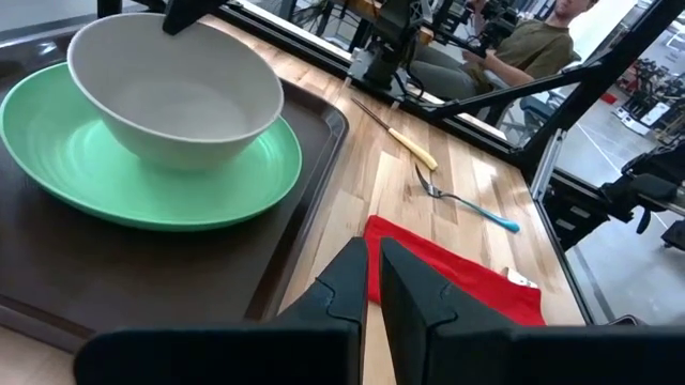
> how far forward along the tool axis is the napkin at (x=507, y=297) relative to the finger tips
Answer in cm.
Roughly 24.4 cm ahead of the tips.
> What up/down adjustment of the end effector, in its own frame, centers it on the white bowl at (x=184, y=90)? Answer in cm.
The gripper's vertical error to the white bowl at (x=184, y=90), expressed in its own frame, is 3.6 cm up.
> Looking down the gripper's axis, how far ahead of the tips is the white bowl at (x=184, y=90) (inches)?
11.2 in ahead.
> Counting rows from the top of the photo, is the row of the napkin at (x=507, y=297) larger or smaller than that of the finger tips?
The row number is larger for the napkin at (x=507, y=297).
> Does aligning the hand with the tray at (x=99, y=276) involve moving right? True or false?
False
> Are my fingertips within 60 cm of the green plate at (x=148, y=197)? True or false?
True
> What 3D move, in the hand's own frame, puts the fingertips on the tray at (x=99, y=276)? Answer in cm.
In the end effector's own frame, reaching the tray at (x=99, y=276) takes a move of 18.6 cm to the left, 8.3 cm down and 11.3 cm forward.
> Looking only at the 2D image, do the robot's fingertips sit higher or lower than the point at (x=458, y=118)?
In the 2D image, the robot's fingertips appear lower than the point at (x=458, y=118).
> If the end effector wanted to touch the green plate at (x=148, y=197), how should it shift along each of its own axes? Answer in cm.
It's 18.1 cm to the left, 4.8 cm down and 18.4 cm forward in the gripper's frame.
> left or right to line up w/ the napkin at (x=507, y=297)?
From what I can see, right.
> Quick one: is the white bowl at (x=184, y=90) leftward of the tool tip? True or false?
True
